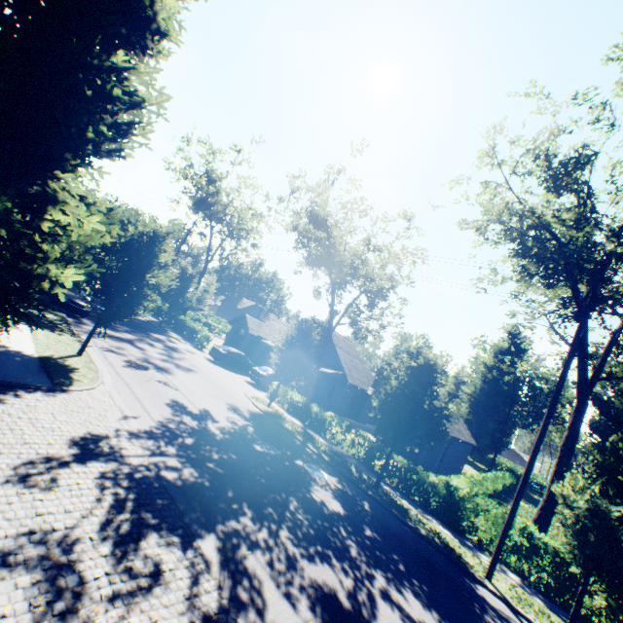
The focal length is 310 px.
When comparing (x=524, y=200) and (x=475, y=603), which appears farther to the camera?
(x=524, y=200)

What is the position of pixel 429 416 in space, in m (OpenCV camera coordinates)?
(5.16, 4.56, 13.59)

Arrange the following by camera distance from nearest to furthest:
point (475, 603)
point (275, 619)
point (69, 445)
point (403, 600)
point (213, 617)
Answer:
point (213, 617)
point (275, 619)
point (69, 445)
point (403, 600)
point (475, 603)

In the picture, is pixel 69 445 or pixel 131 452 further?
pixel 131 452

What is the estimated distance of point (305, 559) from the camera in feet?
23.3

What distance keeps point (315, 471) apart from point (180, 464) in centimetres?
637

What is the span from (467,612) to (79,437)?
35.5 feet

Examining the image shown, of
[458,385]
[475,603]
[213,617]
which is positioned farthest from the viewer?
[458,385]

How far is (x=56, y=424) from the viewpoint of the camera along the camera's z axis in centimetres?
742

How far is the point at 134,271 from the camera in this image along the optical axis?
12.5 meters

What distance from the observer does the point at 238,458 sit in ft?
34.4

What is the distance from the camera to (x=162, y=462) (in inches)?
317

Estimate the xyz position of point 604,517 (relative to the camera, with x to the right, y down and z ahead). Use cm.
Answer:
(855, 599, 907)

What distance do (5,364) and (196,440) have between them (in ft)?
19.1

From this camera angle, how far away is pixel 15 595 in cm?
380

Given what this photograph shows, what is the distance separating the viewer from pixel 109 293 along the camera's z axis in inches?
477

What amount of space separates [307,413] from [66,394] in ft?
47.0

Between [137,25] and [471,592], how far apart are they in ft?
61.8

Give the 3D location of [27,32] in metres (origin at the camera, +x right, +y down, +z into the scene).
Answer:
(-6.21, -6.11, 6.82)

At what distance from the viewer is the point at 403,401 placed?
14.6 metres

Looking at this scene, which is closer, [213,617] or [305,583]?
[213,617]

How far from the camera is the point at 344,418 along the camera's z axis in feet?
103

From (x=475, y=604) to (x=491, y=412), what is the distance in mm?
50954
